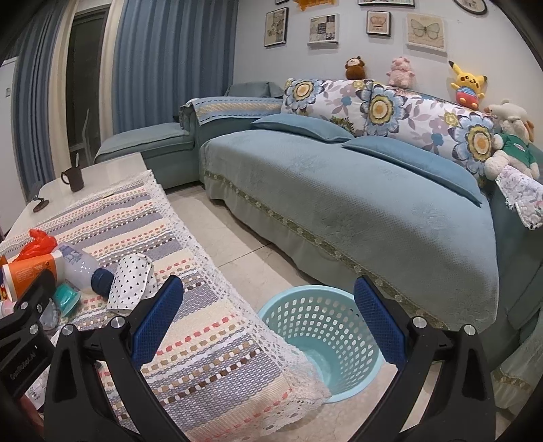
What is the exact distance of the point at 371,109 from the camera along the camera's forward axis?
3.091ft

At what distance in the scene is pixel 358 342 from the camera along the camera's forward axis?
0.401m

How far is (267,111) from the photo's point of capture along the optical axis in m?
1.371

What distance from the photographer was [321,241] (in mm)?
691

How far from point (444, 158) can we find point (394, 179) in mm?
361

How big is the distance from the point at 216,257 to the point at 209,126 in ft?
2.646

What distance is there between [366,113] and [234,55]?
2.120m

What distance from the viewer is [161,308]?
0.075m

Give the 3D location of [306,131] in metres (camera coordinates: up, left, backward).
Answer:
(0.472, -0.187, -1.026)

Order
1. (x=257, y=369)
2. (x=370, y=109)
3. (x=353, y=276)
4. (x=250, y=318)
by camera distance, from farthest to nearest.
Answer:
(x=370, y=109)
(x=353, y=276)
(x=250, y=318)
(x=257, y=369)

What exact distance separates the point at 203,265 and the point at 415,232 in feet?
1.556

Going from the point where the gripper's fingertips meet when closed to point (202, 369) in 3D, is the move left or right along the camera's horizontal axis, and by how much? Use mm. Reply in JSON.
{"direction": "left", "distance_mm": 71}

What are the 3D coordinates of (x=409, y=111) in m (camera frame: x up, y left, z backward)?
(0.541, -0.684, -0.763)

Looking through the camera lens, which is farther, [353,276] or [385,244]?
[353,276]

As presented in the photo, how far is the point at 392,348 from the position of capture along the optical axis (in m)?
0.060

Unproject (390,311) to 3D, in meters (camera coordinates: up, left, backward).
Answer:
(-0.038, -0.050, -0.071)

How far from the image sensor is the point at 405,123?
786 millimetres

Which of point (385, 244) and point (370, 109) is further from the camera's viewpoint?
point (370, 109)

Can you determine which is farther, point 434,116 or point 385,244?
point 434,116

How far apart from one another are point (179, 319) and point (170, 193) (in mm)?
1418

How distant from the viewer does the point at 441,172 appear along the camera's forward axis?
601 mm

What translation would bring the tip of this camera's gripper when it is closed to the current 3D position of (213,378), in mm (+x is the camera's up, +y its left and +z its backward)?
(-121, 59, -32)

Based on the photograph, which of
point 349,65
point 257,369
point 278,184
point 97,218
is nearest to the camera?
point 257,369

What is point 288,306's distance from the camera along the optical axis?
0.456 meters

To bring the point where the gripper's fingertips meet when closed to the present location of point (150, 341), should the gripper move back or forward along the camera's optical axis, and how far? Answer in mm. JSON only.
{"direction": "back", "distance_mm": 68}

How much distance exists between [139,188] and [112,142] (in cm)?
116.8

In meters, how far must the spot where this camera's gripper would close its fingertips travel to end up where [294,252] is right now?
0.703
